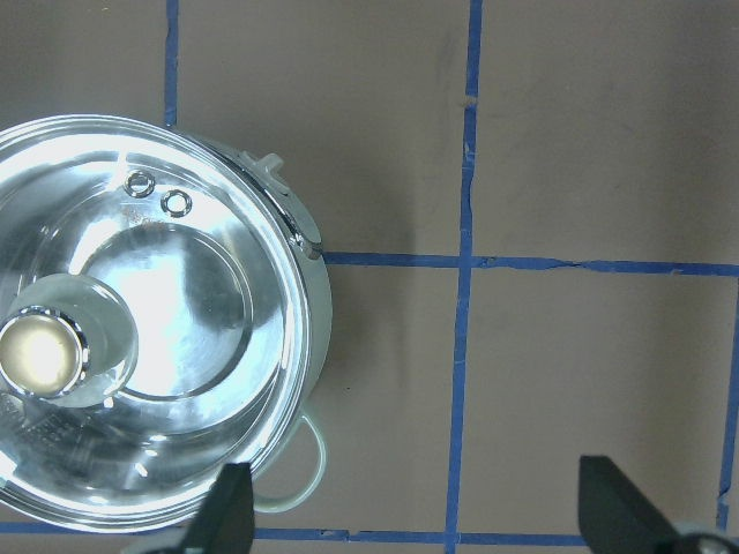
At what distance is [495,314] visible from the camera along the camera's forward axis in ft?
1.455

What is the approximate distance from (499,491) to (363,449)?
0.122m

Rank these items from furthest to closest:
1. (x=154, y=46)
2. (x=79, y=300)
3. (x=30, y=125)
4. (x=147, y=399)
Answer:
(x=154, y=46)
(x=147, y=399)
(x=30, y=125)
(x=79, y=300)

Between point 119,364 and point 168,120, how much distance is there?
236mm

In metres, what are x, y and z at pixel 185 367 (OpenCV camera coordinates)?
(-0.144, 0.071, 0.403)

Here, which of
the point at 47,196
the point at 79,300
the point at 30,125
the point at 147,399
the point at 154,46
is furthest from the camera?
the point at 154,46

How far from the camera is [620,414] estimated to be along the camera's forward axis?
0.452 m

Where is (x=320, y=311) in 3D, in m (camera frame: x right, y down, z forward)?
(-0.037, 0.025, 0.353)

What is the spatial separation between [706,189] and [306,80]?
339mm

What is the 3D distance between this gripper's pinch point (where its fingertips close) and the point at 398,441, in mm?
302

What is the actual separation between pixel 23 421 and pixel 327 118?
0.303m

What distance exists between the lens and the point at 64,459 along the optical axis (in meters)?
0.342

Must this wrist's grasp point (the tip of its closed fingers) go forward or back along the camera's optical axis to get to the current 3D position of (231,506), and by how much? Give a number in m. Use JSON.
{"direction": "back", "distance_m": 0.035}

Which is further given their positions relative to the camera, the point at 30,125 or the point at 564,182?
the point at 564,182

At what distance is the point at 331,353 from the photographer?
444mm

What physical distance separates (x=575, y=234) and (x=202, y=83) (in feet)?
1.071

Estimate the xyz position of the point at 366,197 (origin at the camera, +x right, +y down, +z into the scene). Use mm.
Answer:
(-8, -62, 435)

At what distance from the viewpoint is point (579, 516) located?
0.147 metres

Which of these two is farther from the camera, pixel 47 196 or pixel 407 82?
pixel 407 82

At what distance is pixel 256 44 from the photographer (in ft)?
1.394

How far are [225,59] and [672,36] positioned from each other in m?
0.361

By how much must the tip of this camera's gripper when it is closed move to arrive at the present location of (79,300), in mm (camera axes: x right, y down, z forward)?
(-156, -47, 101)

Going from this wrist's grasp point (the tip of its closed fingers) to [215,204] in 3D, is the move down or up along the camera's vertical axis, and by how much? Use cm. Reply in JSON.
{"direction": "up", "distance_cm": 10.4}

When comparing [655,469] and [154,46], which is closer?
[154,46]

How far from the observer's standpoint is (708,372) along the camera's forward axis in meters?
0.450

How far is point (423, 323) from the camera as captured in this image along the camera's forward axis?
17.45 inches

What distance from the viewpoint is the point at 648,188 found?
438mm
